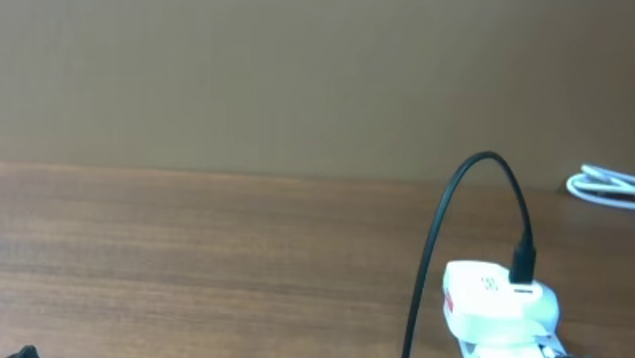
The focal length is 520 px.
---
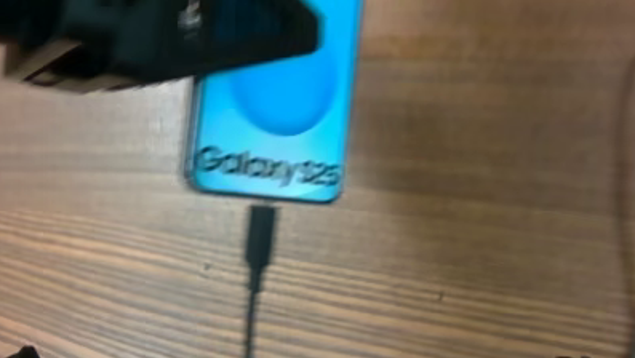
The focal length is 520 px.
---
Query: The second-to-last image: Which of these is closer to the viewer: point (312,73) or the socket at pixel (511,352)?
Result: socket at pixel (511,352)
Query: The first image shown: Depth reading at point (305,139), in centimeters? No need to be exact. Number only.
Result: 63
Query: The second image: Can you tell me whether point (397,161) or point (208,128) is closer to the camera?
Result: point (208,128)
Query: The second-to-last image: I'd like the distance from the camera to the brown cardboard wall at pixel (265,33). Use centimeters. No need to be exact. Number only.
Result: 58
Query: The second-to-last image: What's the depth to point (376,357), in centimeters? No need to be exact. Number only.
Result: 37
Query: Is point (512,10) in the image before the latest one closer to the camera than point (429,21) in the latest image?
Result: No.
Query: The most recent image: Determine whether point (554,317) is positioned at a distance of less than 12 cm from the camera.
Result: No.
